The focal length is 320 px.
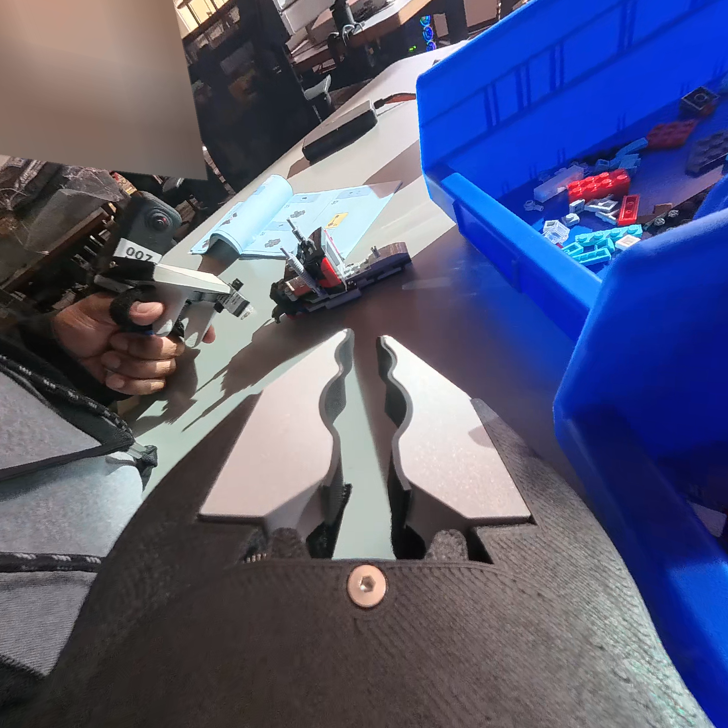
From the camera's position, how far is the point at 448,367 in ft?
0.65

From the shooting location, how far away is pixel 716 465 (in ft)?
0.39

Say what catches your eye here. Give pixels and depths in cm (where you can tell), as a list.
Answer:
- open instruction booklet (301,214)
- blue bin (524,120): 23.3 cm

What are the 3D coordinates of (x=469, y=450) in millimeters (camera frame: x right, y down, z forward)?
(26, 22, 79)

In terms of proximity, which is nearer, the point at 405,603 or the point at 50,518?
the point at 405,603

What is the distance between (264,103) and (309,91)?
12.24 inches

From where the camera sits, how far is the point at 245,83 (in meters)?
1.18

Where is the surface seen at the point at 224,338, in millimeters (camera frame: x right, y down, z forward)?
(-143, -26, 333)

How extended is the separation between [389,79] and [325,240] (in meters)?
0.58

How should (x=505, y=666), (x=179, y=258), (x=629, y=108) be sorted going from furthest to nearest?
(x=179, y=258) → (x=629, y=108) → (x=505, y=666)

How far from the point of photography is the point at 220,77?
118.0 centimetres

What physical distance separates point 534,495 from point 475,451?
15 mm

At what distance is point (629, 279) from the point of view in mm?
70

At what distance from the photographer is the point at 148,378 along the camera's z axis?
0.30m

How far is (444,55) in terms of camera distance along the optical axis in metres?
0.56

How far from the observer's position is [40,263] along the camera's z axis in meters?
1.72

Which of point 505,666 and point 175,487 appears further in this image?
point 175,487

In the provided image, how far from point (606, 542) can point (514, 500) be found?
0.02 m
